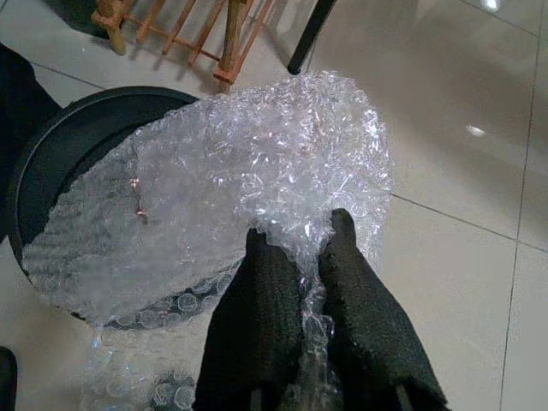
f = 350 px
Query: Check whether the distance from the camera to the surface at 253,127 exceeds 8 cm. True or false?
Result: True
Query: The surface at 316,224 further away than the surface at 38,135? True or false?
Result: False
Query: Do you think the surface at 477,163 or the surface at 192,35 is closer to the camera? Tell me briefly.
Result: Closer: the surface at 192,35
